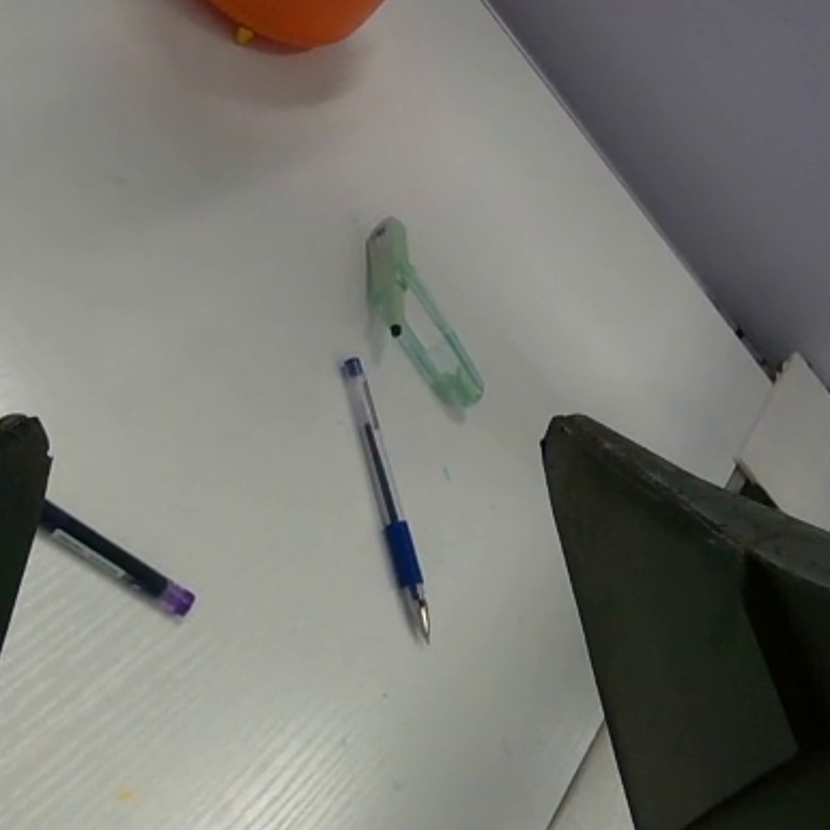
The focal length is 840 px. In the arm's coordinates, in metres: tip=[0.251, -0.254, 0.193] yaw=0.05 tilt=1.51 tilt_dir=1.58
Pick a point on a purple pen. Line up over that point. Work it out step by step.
Purple pen: at (63, 534)
Going straight down, the gripper lands at: (17, 658)
Offset right in the image ≈ 0.007 m
Offset up in the image ≈ 0.043 m
Image right, in the arm's axes = (cos(yaw), sin(yaw)) = (cos(0.05), sin(0.05)) = (0.999, 0.050)
Image up, in the arm's axes = (-sin(yaw), cos(yaw)) = (-0.050, 0.999)
Move = offset right · image right + offset up · image up = 0.007 · (0.999, 0.050) + 0.043 · (-0.050, 0.999) = (0.005, 0.043) m
Target = tip + move = (0.251, -0.254) + (0.005, 0.043) = (0.256, -0.211) m
Distance to move = √(0.005² + 0.043²) = 0.043 m
Lined up already (within 0.02 m)? 0.043 ≥ 0.02, so no
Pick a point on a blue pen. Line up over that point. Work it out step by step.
Blue pen: at (383, 495)
Going straight down, the gripper lands at: (17, 658)
Offset right in the image ≈ 0.151 m
Offset up in the image ≈ 0.094 m
Image right, in the arm's axes = (cos(yaw), sin(yaw)) = (cos(0.05), sin(0.05)) = (0.999, 0.050)
Image up, in the arm's axes = (-sin(yaw), cos(yaw)) = (-0.050, 0.999)
Move = offset right · image right + offset up · image up = 0.151 · (0.999, 0.050) + 0.094 · (-0.050, 0.999) = (0.146, 0.101) m
Target = tip + move = (0.251, -0.254) + (0.146, 0.101) = (0.397, -0.153) m
Distance to move = √(0.146² + 0.101²) = 0.178 m
Lined up already (within 0.02 m)? 0.178 ≥ 0.02, so no
